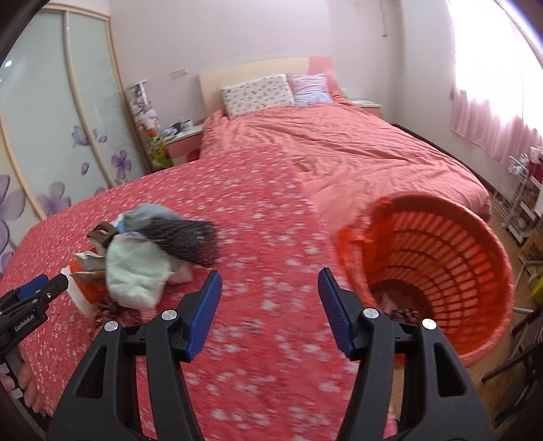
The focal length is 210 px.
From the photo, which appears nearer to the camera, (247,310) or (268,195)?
(247,310)

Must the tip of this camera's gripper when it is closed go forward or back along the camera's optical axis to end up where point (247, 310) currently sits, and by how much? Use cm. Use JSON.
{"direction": "forward", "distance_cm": 5.3}

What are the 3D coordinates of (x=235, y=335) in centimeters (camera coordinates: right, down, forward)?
(-3.1, 10.0, 16.4)

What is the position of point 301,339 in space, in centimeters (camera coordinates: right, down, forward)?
(2.6, 9.9, 15.4)

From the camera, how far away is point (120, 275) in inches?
5.89

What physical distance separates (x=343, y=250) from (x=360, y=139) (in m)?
1.108

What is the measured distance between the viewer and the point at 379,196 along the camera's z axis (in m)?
0.649

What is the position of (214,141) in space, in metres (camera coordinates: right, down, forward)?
(-0.375, -0.538, 1.311)

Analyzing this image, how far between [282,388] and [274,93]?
7.000 feet

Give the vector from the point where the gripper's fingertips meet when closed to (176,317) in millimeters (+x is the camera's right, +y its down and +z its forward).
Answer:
(-38, 1, -59)

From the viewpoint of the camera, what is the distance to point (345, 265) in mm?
208

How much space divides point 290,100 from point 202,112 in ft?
3.088

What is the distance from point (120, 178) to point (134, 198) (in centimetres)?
160.0

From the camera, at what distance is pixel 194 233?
0.198 m

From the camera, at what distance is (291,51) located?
1.696m

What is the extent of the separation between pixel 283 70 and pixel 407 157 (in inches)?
64.09

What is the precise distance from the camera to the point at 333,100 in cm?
186.8

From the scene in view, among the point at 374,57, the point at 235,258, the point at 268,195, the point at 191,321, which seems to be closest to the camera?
the point at 191,321

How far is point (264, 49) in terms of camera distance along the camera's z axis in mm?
1649

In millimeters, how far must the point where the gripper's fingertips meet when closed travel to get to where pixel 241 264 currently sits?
100

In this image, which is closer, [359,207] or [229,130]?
[359,207]

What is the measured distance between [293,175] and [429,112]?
8.885 ft

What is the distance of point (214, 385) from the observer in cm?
12.8

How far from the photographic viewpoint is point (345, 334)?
0.069 m

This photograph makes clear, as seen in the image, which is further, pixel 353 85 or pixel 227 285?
pixel 353 85

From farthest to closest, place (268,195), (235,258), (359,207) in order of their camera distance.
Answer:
(359,207) > (268,195) > (235,258)

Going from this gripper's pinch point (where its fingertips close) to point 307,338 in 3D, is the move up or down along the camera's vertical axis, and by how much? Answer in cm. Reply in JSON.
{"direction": "down", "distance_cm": 6.1}
